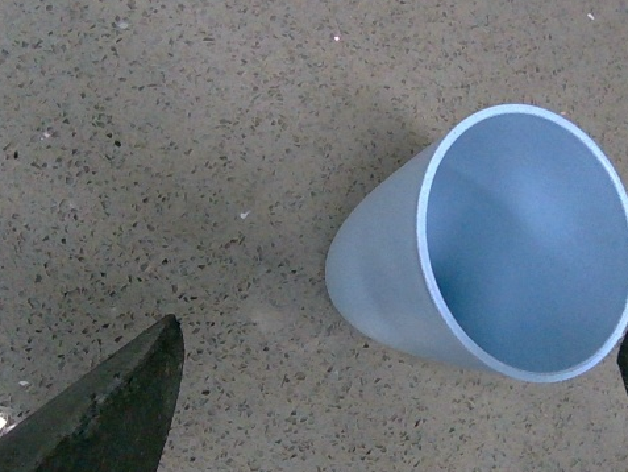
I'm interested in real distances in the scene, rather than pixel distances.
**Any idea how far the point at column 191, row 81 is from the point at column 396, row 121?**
9.7 cm

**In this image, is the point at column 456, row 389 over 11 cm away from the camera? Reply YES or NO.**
YES

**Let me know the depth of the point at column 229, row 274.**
21.4 cm

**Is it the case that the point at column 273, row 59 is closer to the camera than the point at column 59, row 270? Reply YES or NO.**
NO

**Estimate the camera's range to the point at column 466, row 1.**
28.7 cm

